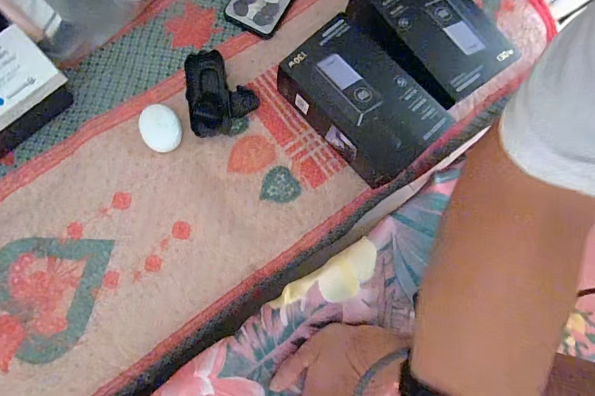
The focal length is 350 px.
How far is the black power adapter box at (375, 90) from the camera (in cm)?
41.7
